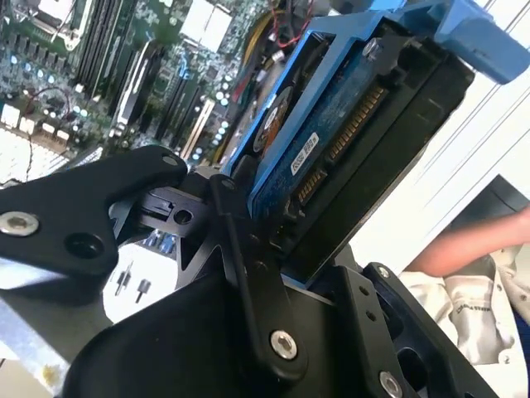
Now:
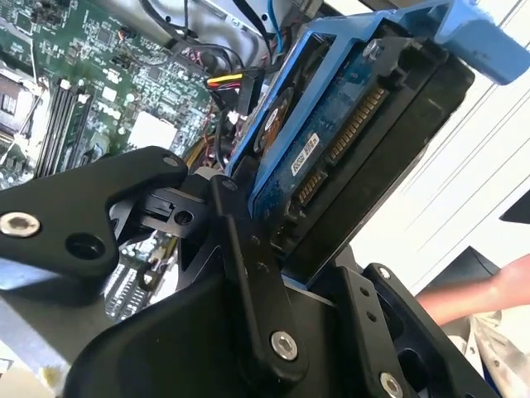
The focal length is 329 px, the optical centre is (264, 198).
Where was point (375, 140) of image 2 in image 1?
moved
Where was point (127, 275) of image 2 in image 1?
hidden
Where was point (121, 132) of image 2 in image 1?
[172, 22]
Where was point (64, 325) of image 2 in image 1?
on the gripper
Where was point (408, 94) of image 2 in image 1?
moved
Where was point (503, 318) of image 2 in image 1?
[518, 269]
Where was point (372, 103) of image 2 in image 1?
moved
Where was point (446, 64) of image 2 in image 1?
on the gripper
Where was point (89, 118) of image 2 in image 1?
[139, 7]
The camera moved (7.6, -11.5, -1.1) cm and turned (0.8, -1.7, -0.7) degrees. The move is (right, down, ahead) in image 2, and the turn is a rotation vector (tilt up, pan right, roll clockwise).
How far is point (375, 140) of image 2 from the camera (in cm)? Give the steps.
In image 1: it moved, so can't triangulate
Depth by eye ≈ 8.8 cm
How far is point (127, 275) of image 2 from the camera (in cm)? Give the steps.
In image 1: hidden, so can't triangulate
Depth by eye ≈ 44.5 cm
